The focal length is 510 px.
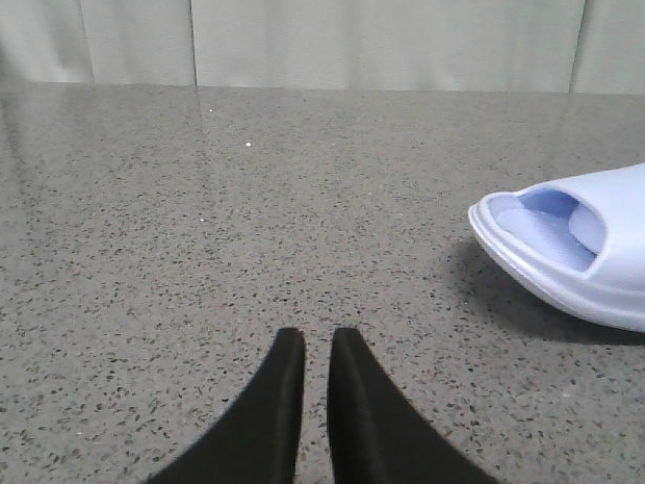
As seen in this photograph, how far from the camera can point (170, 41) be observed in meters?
0.578

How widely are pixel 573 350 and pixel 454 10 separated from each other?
0.454 metres

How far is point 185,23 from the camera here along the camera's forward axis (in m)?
0.569

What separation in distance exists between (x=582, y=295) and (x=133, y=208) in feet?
0.860

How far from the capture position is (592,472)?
177mm

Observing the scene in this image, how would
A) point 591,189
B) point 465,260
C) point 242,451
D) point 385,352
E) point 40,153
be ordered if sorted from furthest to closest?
point 40,153, point 465,260, point 591,189, point 385,352, point 242,451

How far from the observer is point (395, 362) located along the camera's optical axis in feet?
0.716

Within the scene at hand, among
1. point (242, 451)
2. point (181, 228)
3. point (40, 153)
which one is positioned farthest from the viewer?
point (40, 153)

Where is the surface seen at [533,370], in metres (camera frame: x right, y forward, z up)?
(0.087, 0.217, -0.053)

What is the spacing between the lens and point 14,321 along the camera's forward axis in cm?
23.6

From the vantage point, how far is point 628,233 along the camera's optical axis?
0.759 feet

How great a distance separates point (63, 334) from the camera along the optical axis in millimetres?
229

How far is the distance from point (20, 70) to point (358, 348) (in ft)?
2.137

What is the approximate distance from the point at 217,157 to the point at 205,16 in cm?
24.3

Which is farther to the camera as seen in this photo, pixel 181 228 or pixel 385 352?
pixel 181 228

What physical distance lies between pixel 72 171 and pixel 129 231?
0.115 m

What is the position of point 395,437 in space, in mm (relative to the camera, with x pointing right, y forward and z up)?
(10, 75, -28)

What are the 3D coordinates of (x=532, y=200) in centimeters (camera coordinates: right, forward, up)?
(11.4, 28.0, 2.3)

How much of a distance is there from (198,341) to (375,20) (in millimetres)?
467

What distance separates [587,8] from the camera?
557mm

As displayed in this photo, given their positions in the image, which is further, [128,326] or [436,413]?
[128,326]

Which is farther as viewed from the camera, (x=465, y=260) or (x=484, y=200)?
(x=465, y=260)

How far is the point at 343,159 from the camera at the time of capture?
415 millimetres
